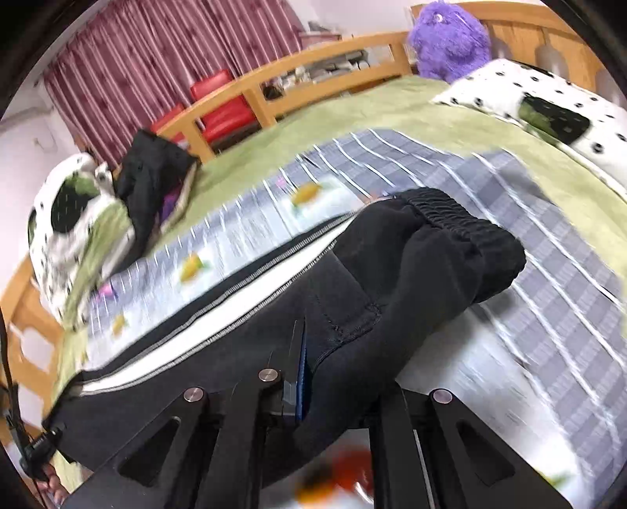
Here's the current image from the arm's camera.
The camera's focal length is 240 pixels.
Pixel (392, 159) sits 38.4 centimetres from the camera.
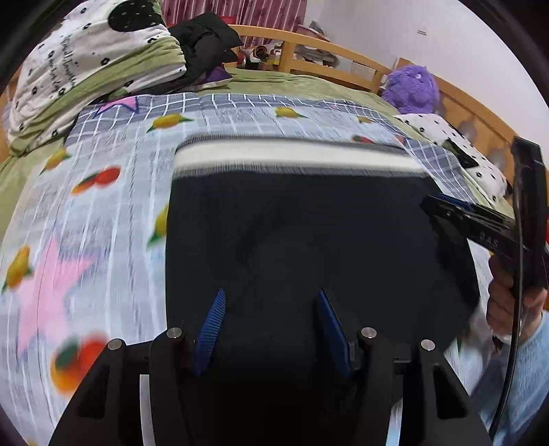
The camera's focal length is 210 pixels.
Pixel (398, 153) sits 23.5 centimetres from the camera.
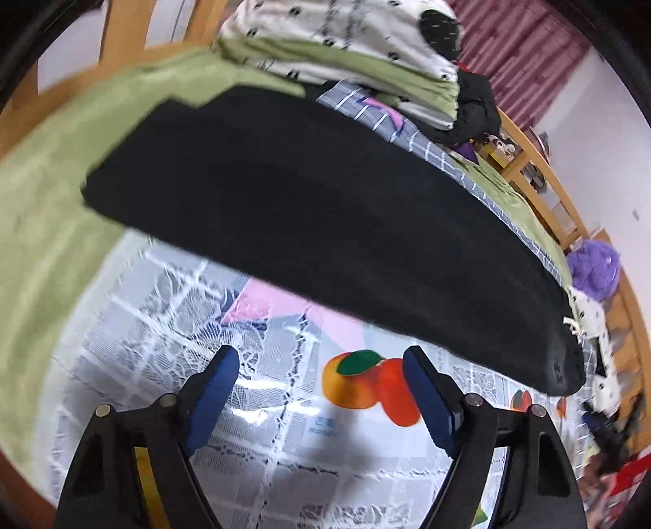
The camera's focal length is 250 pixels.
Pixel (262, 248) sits 16.9 centimetres from the camera.
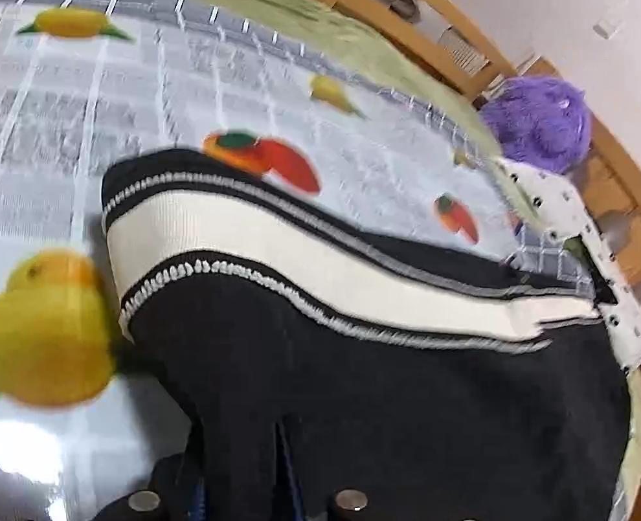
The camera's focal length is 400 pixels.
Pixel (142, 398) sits 11.5 centimetres from the camera.
